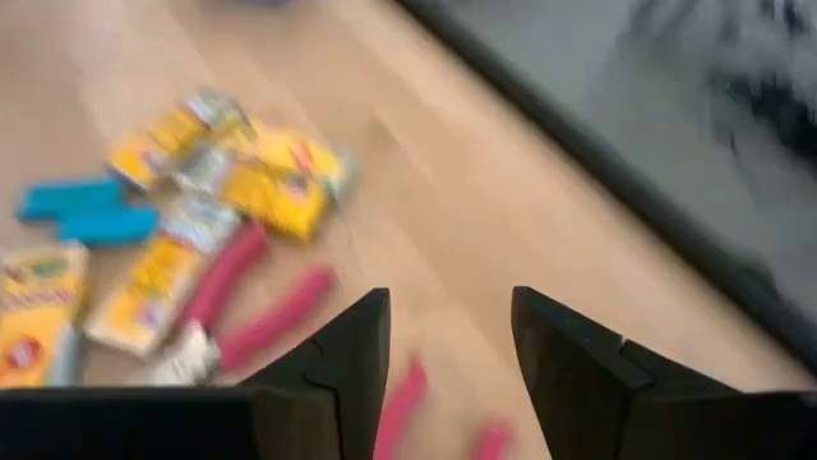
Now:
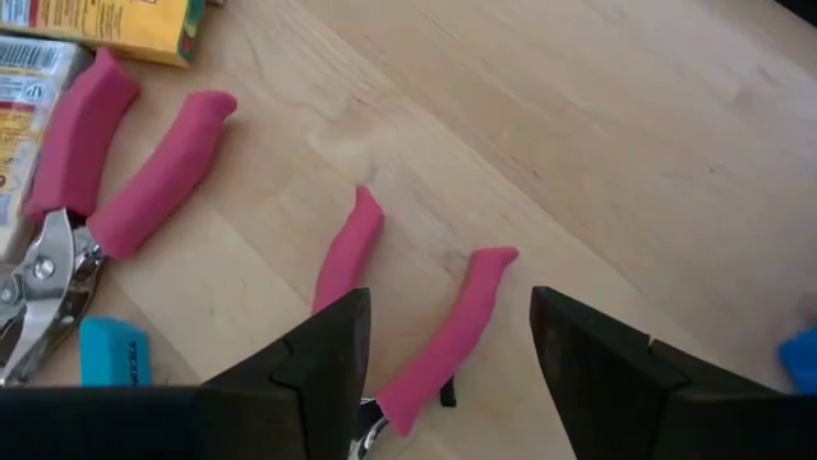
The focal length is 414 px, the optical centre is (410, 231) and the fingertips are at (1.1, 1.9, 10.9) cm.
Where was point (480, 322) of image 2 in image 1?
out of view
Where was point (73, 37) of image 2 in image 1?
[240, 209]
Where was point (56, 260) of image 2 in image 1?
[193, 358]
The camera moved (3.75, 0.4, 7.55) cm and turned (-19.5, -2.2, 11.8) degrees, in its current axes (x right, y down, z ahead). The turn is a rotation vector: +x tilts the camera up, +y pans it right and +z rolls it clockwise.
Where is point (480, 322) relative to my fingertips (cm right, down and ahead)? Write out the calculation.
Same point in image 1: out of view, so can't triangulate
Estimated depth ~ 14.6 cm
Right of the camera = (x - centre x) * depth / focal length = (480 - 410) * 14.6 / 414 = 2.5 cm
Down from the camera = (y - centre y) * depth / focal length = (322 - 231) * 14.6 / 414 = 3.2 cm
Offset = (right, down, depth) - fingertips = (2.5, 3.2, 14.6) - (1.1, 1.9, 10.9) = (1.4, 1.3, 3.7) cm
Between the fingers? no
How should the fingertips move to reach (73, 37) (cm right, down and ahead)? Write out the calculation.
Same point in image 1: (240, 209)
Lens distortion: small
Corrected for the turn = (240, 209) rotated by (19.5, 2.2, -11.8) degrees = (232, 99)
Disparity in x = 232 - 73 = 159 px
Pixels from centre = 232 - 410 = -178 px
Depth = (focal length * move right - pixels from centre * move ahead) / disparity = (414 * 3.75 - (-178) * 7.55) / 159 = (1552.5 - (-1343.9)) / 159 = 2896.4 / 159 = 18.2 cm
Right of the camera ~ -15.0 cm
Down from the camera ~ -8.6 cm
Offset = (right, down, depth) - fingertips = (-15.0, -8.6, 18.2) - (1.1, 1.9, 10.9) = (-16.1, -10.5, 7.3) cm
Between the fingers? no
